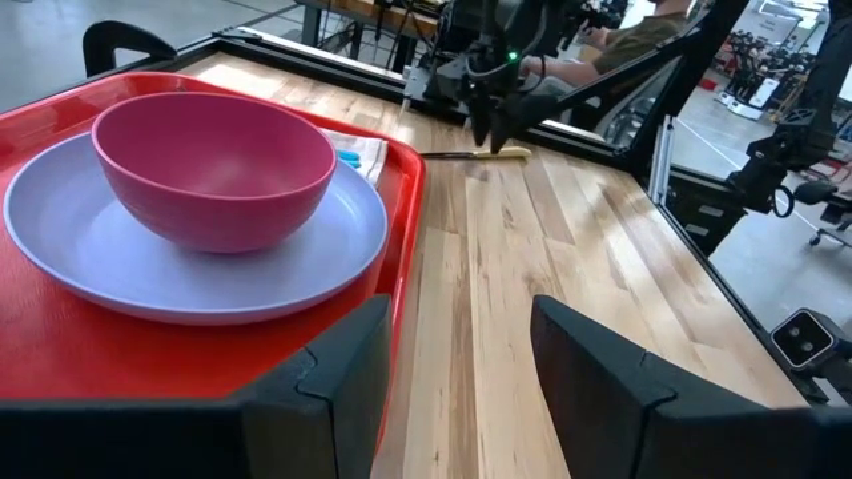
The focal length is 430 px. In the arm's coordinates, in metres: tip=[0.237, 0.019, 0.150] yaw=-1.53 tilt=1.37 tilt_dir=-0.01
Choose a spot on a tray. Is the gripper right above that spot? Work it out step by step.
Tray: pixel (81, 351)
Spot straight below the gripper: below the picture
Error right in the picture ≈ -0.172 m
Error up in the picture ≈ 0.083 m
Picture right, in the arm's axes = (cos(yaw), sin(yaw)) = (cos(-1.53), sin(-1.53)) = (0.041, -0.999)
Picture up, in the arm's axes = (-sin(yaw), cos(yaw)) = (0.999, 0.041)
Move = error right * picture right + error up * picture up = -0.172 * (0.041, -0.999) + 0.083 * (0.999, 0.041) = (0.076, 0.175) m
New position = tip + move = (0.237, 0.019) + (0.076, 0.175) = (0.313, 0.194) m
Length of the move = sqrt(0.076^2 + 0.175^2) = 0.191 m
Lined up (within 0.02 m)? 0.191 >= 0.02, so no
